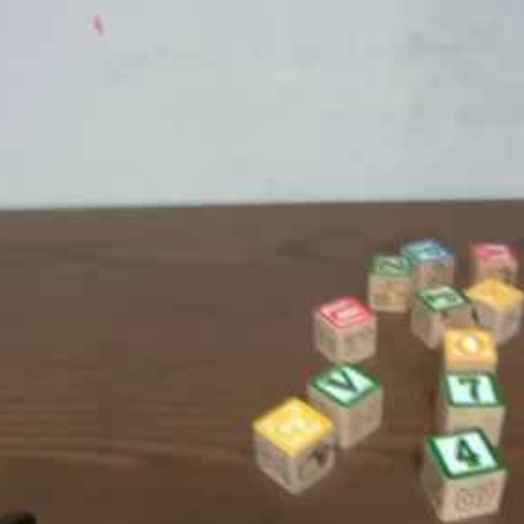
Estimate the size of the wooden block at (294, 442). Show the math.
True span: about 4.1 cm
Edge pixels: (274, 410), (318, 479)
Apparent span = sqrt((318 - 274)^2 + (479 - 410)^2) = 82 px
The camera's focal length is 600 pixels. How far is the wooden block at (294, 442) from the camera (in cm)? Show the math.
Depth = focal length * true span / apparent span = 600 * 4.1 / 82 = 30.0 cm
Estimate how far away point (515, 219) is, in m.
0.571
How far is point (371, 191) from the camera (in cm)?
60.8
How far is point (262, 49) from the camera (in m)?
0.533
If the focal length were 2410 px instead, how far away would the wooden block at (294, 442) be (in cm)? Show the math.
Depth = focal length * true span / apparent span = 2410 * 4.1 / 82 = 120.5 cm
